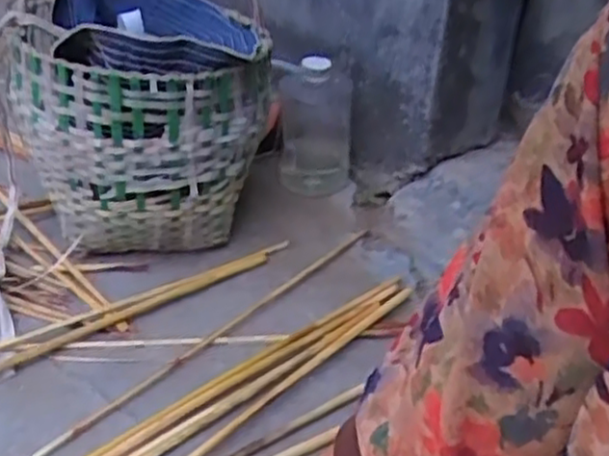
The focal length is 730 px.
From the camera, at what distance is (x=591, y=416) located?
0.732 feet

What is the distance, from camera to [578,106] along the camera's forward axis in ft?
0.713

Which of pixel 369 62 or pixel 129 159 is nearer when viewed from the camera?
pixel 129 159

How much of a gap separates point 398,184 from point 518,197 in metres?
0.782

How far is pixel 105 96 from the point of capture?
0.737 m

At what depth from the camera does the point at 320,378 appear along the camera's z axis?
73.6 cm

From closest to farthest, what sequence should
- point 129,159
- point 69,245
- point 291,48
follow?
1. point 129,159
2. point 69,245
3. point 291,48

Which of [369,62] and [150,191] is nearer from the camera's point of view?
[150,191]

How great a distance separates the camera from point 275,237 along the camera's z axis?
93.4 cm

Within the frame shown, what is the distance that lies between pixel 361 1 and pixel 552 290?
0.799 m

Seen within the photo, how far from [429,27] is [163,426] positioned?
557 mm

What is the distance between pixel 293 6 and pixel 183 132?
39.7cm

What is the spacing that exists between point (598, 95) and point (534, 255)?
0.178 ft

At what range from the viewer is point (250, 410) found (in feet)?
2.261

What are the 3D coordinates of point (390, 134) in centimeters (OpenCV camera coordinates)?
(11.8, -12.9, 99.7)

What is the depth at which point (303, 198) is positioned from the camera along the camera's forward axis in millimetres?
1022

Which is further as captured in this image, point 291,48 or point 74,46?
point 291,48

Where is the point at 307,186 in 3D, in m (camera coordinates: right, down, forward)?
(0.005, -0.060, 1.049)

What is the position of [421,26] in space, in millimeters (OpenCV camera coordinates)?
(144, -249, 894)

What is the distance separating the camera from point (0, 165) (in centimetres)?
105.7

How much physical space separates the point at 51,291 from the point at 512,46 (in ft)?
2.202

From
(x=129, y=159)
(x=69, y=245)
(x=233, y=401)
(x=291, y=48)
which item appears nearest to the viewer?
(x=233, y=401)

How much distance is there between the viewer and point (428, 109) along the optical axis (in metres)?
0.929
